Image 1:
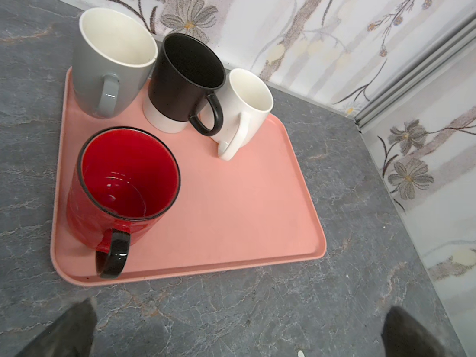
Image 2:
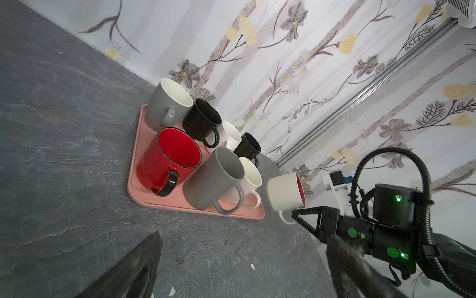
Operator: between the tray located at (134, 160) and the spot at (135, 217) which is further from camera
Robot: the tray located at (134, 160)
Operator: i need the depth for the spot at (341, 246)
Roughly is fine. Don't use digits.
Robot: eight centimetres
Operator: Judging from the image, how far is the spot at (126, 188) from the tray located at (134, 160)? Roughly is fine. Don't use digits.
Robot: five centimetres
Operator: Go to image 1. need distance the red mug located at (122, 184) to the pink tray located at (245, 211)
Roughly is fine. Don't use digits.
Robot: seventeen centimetres
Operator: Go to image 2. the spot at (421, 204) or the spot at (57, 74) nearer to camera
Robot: the spot at (421, 204)
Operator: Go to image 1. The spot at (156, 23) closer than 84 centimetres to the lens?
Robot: yes
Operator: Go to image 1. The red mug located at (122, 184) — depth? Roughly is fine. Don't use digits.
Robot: thirty-three centimetres
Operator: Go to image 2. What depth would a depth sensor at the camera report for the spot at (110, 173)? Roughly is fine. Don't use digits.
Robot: twenty-seven centimetres
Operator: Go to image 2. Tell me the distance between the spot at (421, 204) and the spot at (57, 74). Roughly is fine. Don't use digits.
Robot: sixty-seven centimetres
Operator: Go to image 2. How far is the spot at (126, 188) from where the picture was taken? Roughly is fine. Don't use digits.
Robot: twenty-eight centimetres
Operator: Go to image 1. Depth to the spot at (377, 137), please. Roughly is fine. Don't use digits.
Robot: eighty-six centimetres
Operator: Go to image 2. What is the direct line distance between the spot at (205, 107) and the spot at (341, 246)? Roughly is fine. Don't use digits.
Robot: forty-five centimetres
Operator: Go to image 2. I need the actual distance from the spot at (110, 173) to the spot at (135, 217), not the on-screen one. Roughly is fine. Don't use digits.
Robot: eight centimetres
